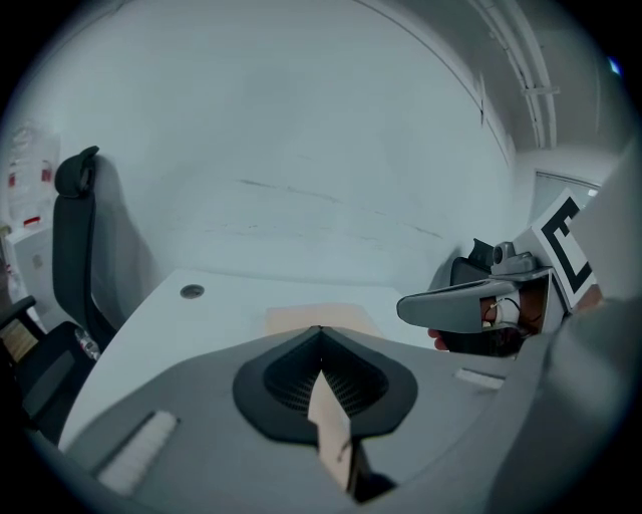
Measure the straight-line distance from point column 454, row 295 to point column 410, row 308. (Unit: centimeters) 4.0 centimeters
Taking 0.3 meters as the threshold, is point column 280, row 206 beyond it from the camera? yes
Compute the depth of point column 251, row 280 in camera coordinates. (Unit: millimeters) 487 millimeters
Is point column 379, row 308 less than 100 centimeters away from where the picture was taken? yes
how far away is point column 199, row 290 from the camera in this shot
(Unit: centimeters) 35.7 centimeters
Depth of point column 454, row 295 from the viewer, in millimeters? 93 millimeters
